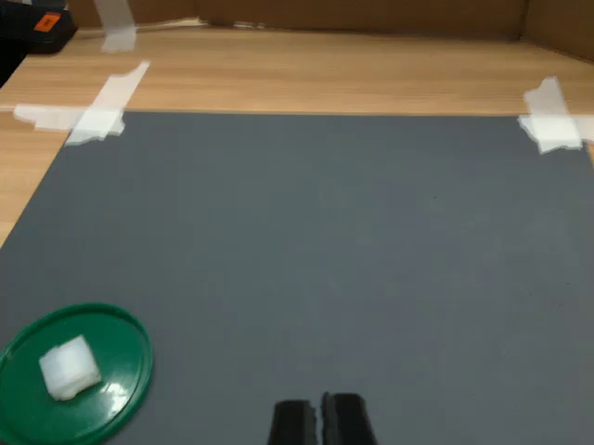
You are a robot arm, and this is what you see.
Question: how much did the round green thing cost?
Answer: the photo can't tell you what it cost.

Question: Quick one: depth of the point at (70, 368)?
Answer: Approx. 0.293 m.

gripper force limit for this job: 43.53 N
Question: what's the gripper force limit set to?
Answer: 43.53 N

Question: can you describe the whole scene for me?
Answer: a dark grey mat is taped down at its far corners on a light wood surface, with brown cardboard-looking material behind it. a round green dish or lid sits at the lower left with a small white block-like object on it. two dark gripper tips poke in at the bottom edge.

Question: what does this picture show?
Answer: it shows a mostly empty grey mat on a wooden surface, with a small white object on a round green dish or lid and a gripper's dark tips at the bottom.

